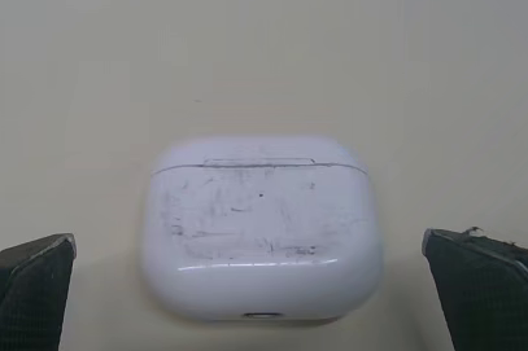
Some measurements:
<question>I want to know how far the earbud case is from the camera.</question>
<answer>99 mm.</answer>
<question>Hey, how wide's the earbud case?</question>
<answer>48 mm.</answer>
